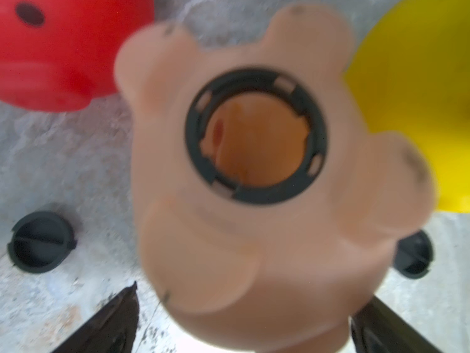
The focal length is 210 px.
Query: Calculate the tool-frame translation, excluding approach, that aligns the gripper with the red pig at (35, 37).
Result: Shift 76 mm to the left and 95 mm up.
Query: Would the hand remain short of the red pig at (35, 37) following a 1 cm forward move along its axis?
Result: Yes
